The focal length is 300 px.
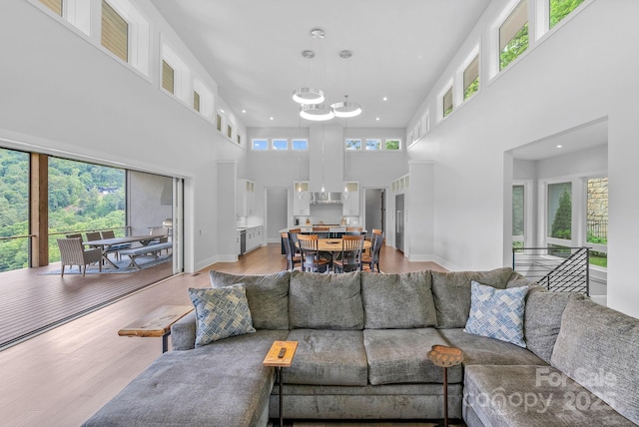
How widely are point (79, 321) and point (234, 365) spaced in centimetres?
312

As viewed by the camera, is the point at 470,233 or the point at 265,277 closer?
the point at 265,277

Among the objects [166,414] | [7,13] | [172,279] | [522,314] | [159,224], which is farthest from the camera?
[159,224]

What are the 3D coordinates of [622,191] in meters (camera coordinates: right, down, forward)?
(2.65, -0.20, 2.62)

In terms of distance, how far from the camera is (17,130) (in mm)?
2711

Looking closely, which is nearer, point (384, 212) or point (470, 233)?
point (470, 233)

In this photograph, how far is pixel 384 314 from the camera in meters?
2.45

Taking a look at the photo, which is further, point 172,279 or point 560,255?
point 560,255

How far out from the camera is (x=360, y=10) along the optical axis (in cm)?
475

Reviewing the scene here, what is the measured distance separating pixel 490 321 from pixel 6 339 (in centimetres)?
467

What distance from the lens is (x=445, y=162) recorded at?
7.01 metres

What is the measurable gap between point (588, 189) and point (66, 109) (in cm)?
906

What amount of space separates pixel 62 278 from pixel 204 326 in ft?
18.6

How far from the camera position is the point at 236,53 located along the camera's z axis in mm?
6090

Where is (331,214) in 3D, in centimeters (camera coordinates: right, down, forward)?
(48, 6, 1145)

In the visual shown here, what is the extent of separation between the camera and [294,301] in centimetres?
251

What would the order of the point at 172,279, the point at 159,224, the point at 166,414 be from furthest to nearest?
the point at 159,224 → the point at 172,279 → the point at 166,414

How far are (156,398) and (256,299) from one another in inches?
41.2

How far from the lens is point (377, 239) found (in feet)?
16.2

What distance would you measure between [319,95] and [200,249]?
14.0ft

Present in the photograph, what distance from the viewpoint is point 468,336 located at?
7.45ft

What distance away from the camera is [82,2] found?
11.5 ft

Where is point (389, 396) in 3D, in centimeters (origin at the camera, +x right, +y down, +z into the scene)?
(46, 119, 194)
